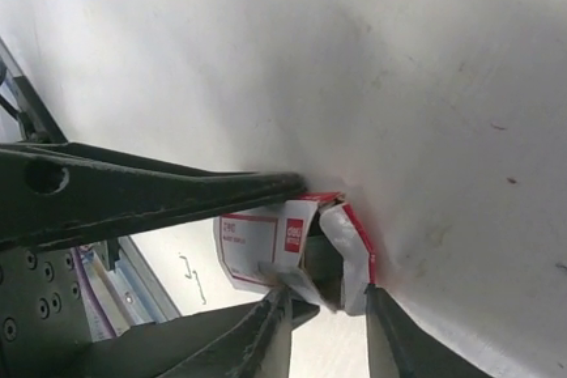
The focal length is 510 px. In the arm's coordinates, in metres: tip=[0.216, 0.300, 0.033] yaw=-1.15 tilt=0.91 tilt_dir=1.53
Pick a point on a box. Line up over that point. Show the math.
Box: at (307, 243)
Where the gripper would land: (348, 285)
Gap right in the image ≈ -0.013 m
Gap up in the image ≈ 0.010 m
Image right, in the arm's axes = (cos(yaw), sin(yaw)) = (cos(-1.15), sin(-1.15)) = (0.408, -0.913)
Image up, in the arm's axes = (-sin(yaw), cos(yaw)) = (0.913, 0.408)
Move = gap right × image right + gap up × image up = -0.013 × (0.408, -0.913) + 0.010 × (0.913, 0.408) = (0.004, 0.016) m
New position = tip + move = (0.216, 0.300) + (0.004, 0.016) = (0.220, 0.316) m
Length of the move = √(0.004² + 0.016²) = 0.016 m
Lined up already (within 0.02 m)? 0.016 < 0.02, so yes
